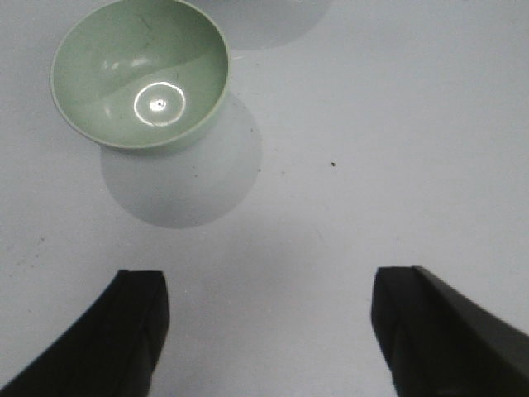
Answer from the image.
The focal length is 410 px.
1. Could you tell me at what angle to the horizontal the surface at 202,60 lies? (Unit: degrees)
69
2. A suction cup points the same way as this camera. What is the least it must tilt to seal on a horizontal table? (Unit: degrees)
19
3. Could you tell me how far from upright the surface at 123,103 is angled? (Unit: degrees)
88
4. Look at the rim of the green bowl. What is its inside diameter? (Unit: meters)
0.132
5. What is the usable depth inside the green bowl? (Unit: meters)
0.057
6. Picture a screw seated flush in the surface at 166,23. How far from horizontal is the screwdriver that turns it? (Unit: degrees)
18
